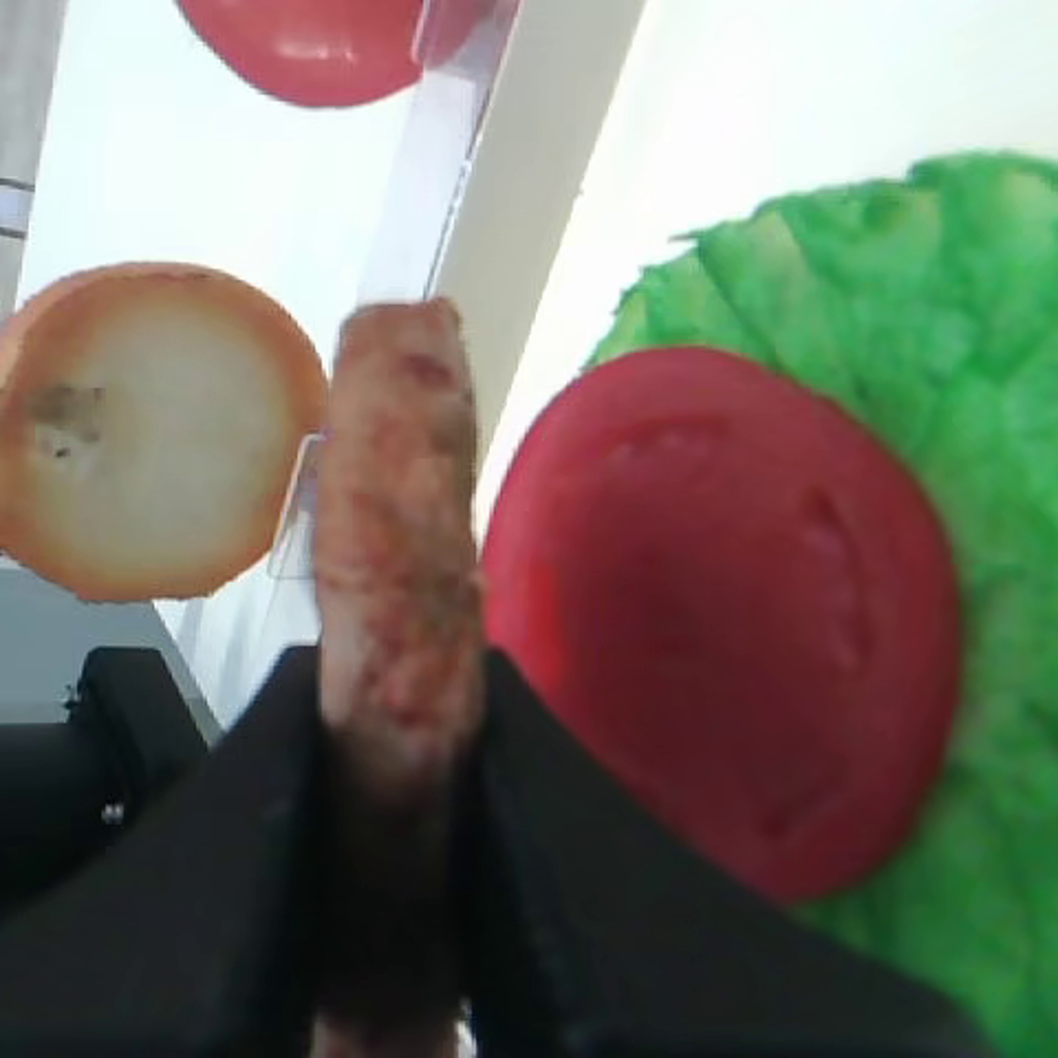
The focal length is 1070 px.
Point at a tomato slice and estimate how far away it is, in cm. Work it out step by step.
Position in the image: (724, 594)
Edges: (547, 409), (929, 791)
Size in pixels = sqrt((929 - 547)^2 + (791 - 409)^2) = 540 px
Physical size: about 8.1 cm
Distance = focal length * physical size / size in pixels = 1070 * 8.1 / 540 = 16.1 cm
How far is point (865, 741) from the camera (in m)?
0.14
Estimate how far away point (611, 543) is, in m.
0.17
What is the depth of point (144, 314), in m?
0.27
